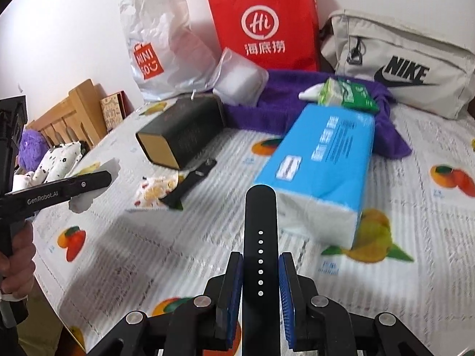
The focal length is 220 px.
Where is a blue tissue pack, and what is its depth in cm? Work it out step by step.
Location: (317, 169)
Endpoints: (268, 160), (365, 182)
Apparent size = √((365 − 268)² + (182 − 160)²) = 99 px
Actual size ≈ 8.3 cm
Depth = focal length × actual size ÷ apparent size = 220 × 8.3 ÷ 99 = 18.4 cm
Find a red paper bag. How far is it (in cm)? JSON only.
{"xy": [267, 18], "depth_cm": 36.1}
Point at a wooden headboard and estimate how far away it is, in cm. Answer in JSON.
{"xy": [82, 125], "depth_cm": 82.1}
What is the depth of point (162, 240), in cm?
22.0
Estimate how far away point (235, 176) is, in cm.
27.2
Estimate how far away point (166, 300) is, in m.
0.174
